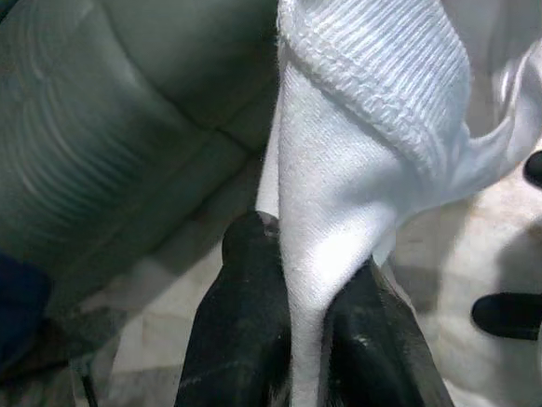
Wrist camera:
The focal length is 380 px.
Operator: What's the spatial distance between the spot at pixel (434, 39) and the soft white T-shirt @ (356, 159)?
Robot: 0.026 m
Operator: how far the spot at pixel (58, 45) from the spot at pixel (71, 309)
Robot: 0.673 m
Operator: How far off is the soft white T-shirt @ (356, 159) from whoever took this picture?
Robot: 0.060 m
